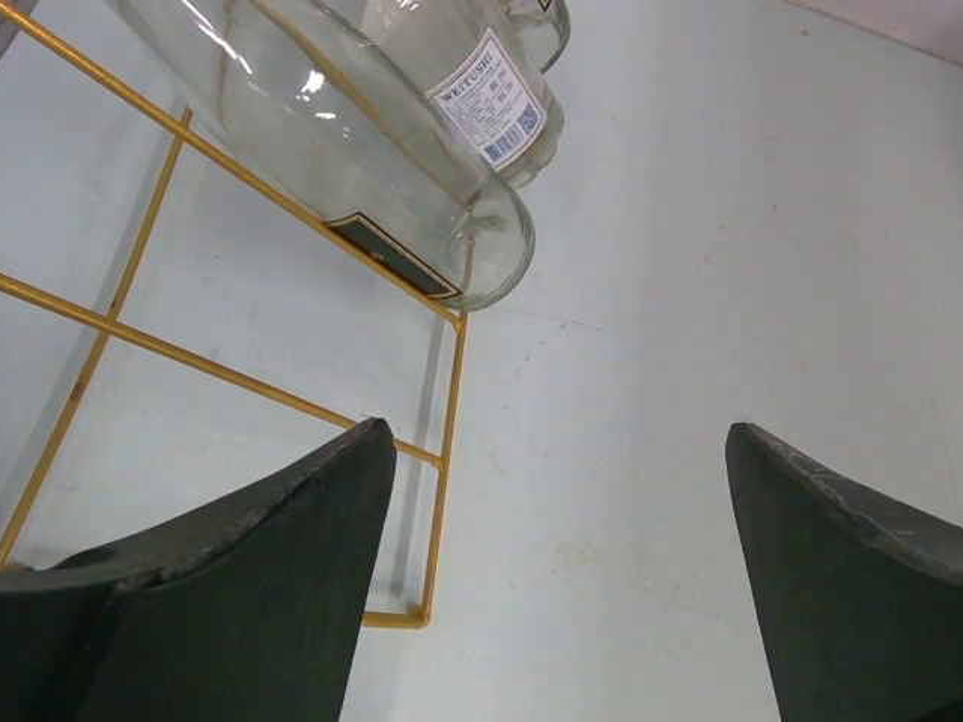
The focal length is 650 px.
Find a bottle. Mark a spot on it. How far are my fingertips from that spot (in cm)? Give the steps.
Where the fingertips would meet: pixel (553, 439), depth: about 14.9 cm
Bottle: pixel (309, 106), depth: about 26.2 cm
Ahead = object depth - fingertip depth = 26.2 - 14.9 = 11.3 cm
Right of the fingertips: about -10.1 cm
Down from the fingertips: about -12.2 cm
Distance = sqrt(ahead^2 + right^2 + down^2) = sqrt(11.3^2 + (-10.1)^2 + (-12.2)^2) = 19.5 cm
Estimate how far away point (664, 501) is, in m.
0.399
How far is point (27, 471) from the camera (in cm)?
31.4
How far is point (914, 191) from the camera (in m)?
0.564
